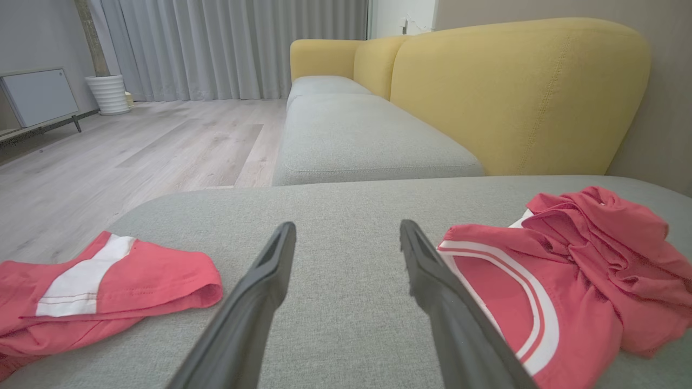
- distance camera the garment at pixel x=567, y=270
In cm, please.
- 24.5 cm
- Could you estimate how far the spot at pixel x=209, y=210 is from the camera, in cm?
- 39.1 cm
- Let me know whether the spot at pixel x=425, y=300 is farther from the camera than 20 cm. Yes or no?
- No
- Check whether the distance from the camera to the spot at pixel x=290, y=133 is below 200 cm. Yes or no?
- Yes
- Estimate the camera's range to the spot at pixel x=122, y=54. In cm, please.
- 304.0 cm
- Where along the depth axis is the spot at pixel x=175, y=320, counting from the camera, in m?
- 0.228 m
